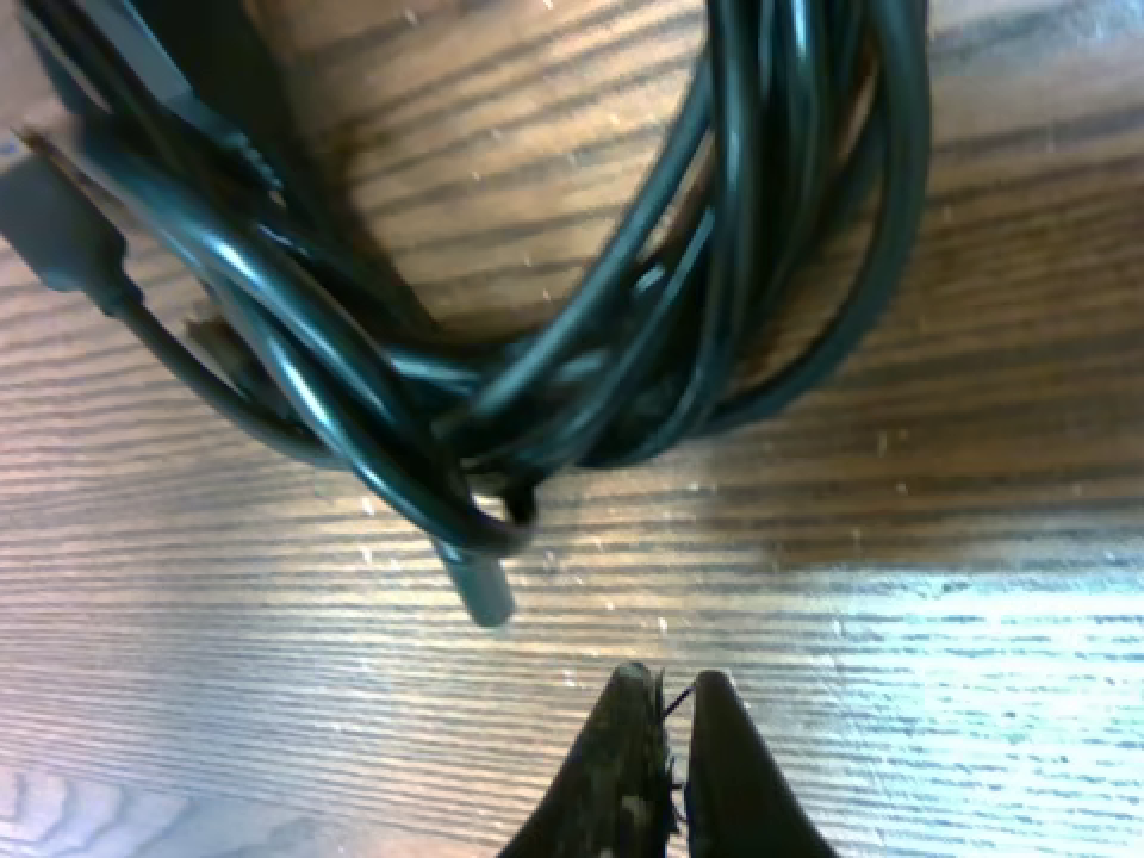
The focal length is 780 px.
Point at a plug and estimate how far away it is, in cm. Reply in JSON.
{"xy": [63, 237], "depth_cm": 13.5}
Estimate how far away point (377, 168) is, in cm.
11.7
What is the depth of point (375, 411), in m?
0.098
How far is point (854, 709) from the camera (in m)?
0.117
